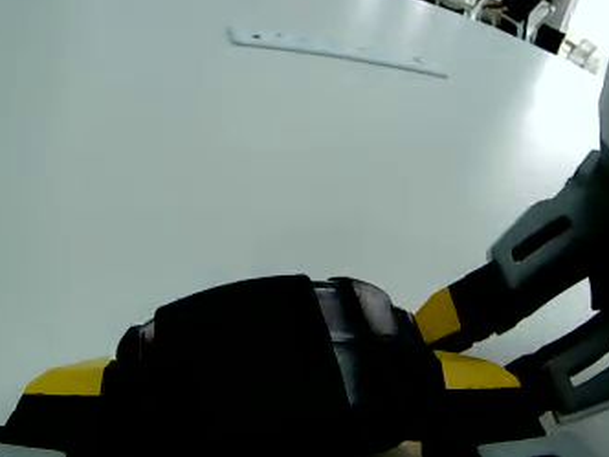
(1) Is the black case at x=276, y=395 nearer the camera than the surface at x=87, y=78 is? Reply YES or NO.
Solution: YES.
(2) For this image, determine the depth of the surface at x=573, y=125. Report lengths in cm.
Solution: 53.8 centimeters, roughly.
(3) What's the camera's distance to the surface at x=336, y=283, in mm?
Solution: I'd say 90 millimeters.
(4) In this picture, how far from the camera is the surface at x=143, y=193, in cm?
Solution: 20.2 centimeters or so.
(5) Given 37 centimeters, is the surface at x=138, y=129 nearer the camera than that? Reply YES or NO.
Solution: YES.
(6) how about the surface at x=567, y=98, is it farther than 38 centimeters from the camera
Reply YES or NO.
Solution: YES.
